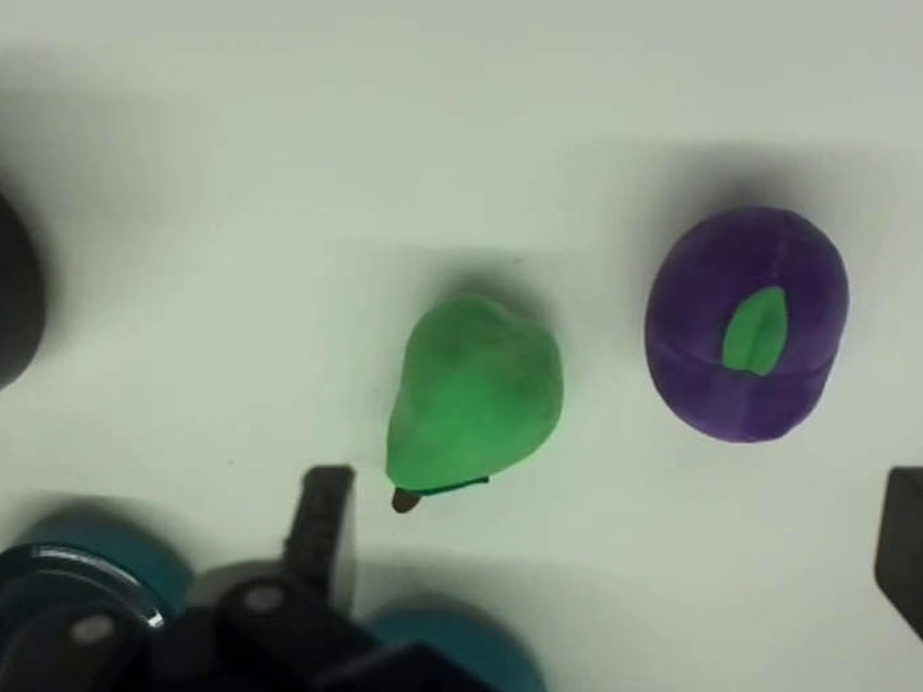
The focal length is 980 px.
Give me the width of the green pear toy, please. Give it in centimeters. 5.9 centimetres.
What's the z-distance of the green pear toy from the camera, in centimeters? 33.8 centimetres.
